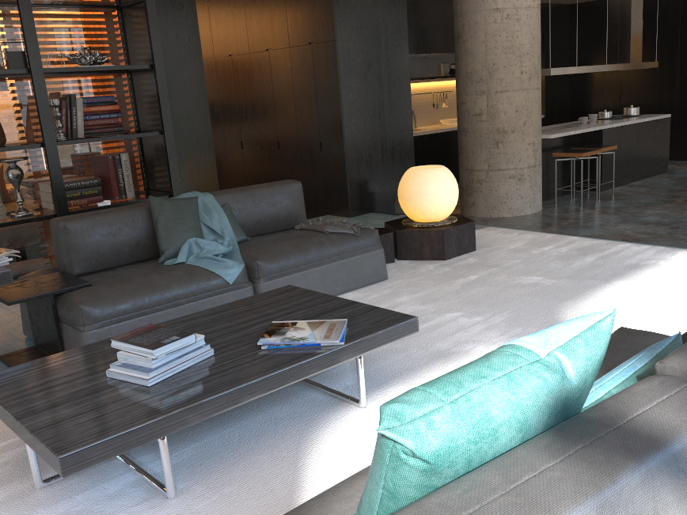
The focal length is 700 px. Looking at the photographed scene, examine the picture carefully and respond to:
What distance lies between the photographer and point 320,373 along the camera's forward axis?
10.5 ft

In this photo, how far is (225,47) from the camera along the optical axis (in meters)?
8.16

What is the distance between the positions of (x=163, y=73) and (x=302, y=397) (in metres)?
3.54

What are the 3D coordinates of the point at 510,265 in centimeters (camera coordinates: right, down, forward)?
(115, 5, 480)

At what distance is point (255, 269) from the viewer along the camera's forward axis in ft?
13.3

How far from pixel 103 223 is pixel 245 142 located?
4407 mm

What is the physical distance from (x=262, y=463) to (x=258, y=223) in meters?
2.39

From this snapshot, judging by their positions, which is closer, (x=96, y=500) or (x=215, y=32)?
(x=96, y=500)

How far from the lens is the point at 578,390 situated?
1226 mm

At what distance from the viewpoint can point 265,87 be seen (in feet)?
25.4

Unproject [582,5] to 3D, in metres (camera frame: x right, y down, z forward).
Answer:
(4.65, -4.91, 13.63)

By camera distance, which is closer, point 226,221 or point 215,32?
point 226,221

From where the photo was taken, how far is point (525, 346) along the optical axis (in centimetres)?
126

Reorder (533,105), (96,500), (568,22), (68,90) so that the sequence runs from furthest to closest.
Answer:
1. (568,22)
2. (533,105)
3. (68,90)
4. (96,500)

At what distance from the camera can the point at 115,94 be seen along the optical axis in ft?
19.7

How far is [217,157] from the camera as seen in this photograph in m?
8.81

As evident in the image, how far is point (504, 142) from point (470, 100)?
0.68 meters

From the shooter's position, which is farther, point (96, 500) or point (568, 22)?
point (568, 22)

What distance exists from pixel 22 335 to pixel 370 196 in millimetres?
3941

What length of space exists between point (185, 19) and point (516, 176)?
4712 mm

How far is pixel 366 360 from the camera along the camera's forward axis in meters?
3.33

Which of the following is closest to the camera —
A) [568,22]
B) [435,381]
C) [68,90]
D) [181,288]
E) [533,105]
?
[435,381]

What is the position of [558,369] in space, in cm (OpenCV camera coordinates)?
(38, 20, 121)
